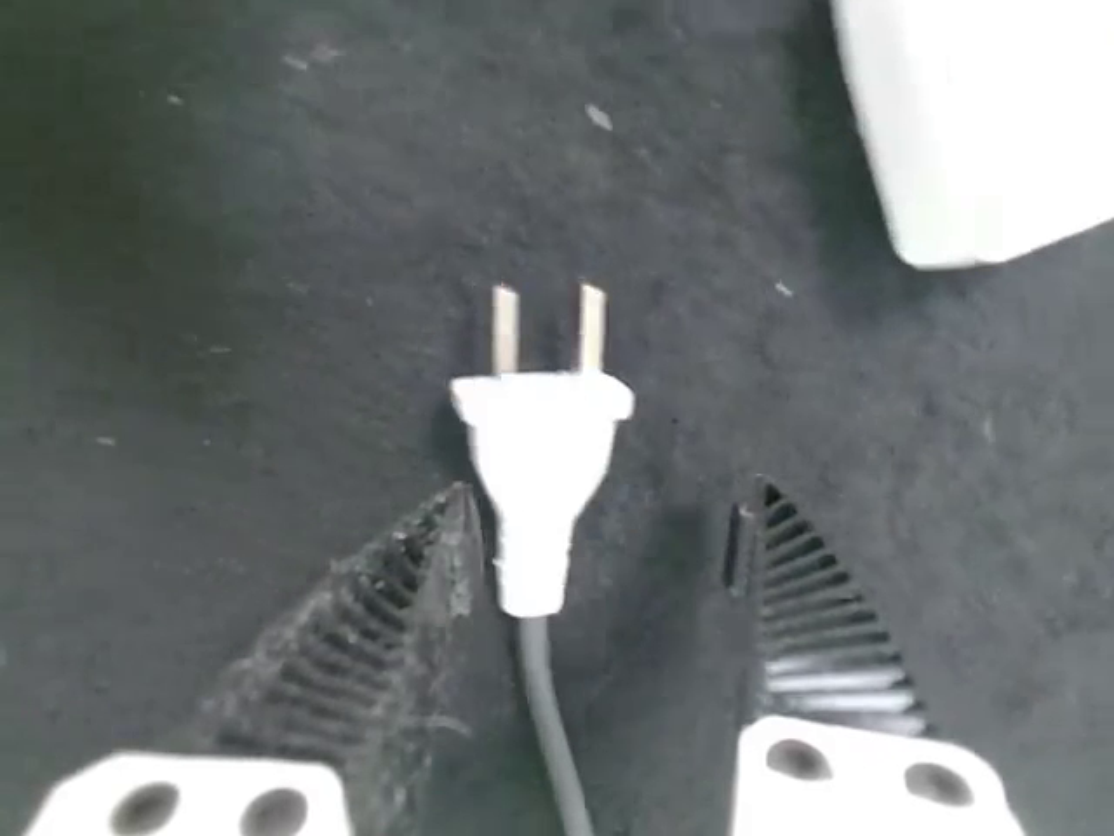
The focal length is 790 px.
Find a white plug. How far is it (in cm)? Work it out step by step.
Location: (540, 425)
Endpoints: (474, 462), (615, 430)
Size in pixels = √((615 − 474)² + (462 − 430)²) = 145 px
True size ≈ 2.2 cm
Distance from the camera = focal length × true size ÷ size in pixels = 790 × 2.2 ÷ 145 = 12.0 cm
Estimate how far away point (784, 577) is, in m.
0.10
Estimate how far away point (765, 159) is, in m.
0.12
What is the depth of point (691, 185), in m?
0.12
